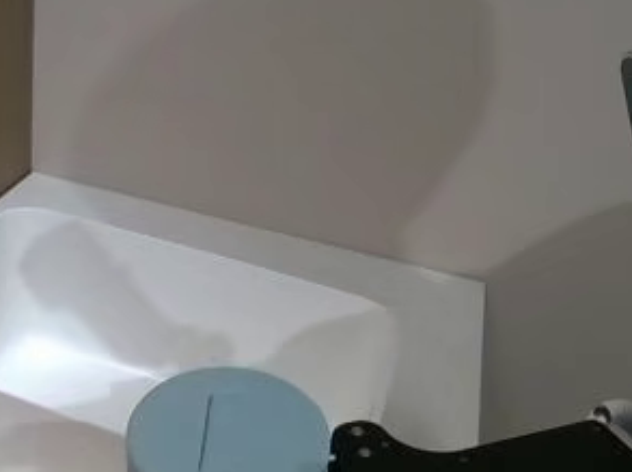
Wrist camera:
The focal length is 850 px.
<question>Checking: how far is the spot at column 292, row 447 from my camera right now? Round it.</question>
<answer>About 21 cm.</answer>
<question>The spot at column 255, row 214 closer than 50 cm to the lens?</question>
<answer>No.</answer>
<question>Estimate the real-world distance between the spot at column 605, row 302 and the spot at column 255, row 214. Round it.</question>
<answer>About 35 cm.</answer>
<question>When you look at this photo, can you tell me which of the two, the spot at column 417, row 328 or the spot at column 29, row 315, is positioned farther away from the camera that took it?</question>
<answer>The spot at column 417, row 328.</answer>
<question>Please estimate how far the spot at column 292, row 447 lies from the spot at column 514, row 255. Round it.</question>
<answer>About 67 cm.</answer>
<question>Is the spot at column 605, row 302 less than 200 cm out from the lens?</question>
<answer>Yes.</answer>
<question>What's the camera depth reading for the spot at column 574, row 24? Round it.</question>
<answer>About 75 cm.</answer>
